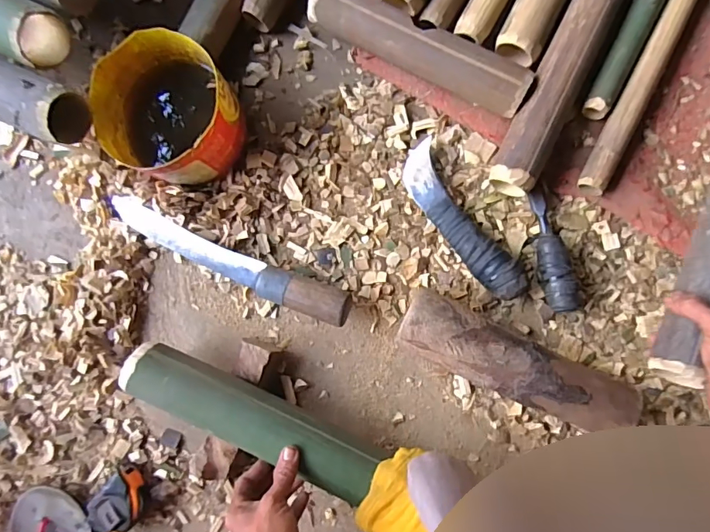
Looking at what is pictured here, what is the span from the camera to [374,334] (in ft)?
1.865

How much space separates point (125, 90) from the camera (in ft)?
1.822

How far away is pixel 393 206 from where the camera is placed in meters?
0.575

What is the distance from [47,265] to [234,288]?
0.244 meters

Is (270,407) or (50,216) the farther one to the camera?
(50,216)

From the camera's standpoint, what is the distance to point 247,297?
1.904 ft

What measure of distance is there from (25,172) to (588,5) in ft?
2.310

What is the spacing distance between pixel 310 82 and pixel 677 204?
46.3cm

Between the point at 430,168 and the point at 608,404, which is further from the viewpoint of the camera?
the point at 430,168

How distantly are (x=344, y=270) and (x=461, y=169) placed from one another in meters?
0.189

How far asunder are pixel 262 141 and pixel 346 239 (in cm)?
16.4

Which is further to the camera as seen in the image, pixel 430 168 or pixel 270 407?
pixel 430 168

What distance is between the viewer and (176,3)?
614 millimetres

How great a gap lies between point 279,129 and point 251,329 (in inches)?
10.02

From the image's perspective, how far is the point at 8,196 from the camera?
60.3 cm

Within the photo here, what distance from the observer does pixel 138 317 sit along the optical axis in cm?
58.6

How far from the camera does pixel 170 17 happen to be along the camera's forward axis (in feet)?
2.006

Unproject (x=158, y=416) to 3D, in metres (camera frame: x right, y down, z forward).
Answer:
(-0.246, 0.189, 0.586)

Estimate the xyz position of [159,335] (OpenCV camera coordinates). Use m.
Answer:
(-0.245, 0.087, 0.585)

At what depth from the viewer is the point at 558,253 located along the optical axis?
1.718 ft

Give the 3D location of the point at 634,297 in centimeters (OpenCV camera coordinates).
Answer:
(32.3, 3.6, 54.1)
